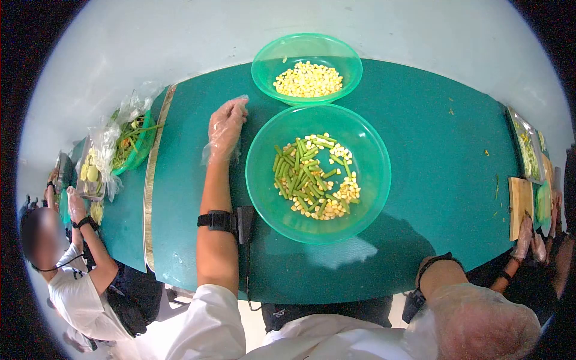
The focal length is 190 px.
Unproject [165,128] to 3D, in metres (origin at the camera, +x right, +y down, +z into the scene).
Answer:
(-0.385, -0.181, 0.412)

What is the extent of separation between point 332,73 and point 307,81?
0.07 meters

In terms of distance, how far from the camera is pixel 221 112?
0.32 m

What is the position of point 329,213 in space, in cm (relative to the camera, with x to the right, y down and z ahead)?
(5.8, 4.3, 33.7)

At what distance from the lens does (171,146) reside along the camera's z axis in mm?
395

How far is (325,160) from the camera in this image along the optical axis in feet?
1.17

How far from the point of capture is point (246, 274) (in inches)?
12.54

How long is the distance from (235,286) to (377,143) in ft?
1.16

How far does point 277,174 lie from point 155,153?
1.241ft

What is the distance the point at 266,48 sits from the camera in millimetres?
330

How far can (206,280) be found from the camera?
267mm

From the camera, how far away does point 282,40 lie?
0.35 m

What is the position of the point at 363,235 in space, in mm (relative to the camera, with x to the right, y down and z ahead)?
(125, 86, 331)

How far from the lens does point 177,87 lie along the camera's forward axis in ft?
1.43

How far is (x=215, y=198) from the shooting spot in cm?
30.8
